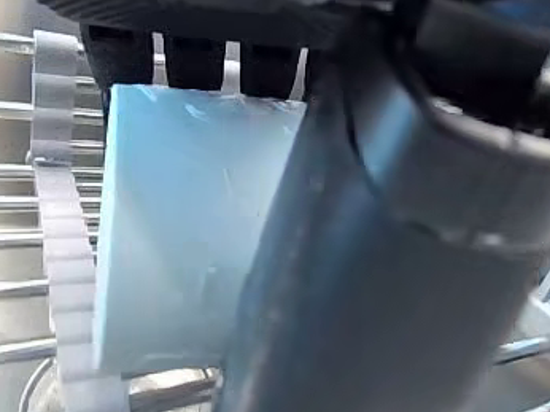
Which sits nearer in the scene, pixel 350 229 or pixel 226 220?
pixel 350 229

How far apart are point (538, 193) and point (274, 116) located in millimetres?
62

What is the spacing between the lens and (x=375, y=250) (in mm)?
54

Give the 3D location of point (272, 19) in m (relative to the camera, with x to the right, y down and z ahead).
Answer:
(0.000, -0.030, 0.074)

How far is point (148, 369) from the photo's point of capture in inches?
3.84

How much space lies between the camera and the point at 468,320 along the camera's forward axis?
5.8 centimetres

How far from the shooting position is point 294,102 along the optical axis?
0.108 m

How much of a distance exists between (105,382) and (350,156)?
0.095 meters

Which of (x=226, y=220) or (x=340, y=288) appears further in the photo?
(x=226, y=220)

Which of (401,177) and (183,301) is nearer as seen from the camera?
(401,177)

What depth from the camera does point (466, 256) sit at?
5.3 centimetres

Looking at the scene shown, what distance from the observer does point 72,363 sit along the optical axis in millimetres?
127

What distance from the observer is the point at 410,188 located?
0.050 m

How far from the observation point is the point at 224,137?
99mm

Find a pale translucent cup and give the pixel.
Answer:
(180, 221)

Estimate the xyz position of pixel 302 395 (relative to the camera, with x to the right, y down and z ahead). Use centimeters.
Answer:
(0.4, 2.5, 6.6)

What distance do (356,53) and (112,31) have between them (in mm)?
74

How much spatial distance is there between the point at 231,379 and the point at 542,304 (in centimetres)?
24.2
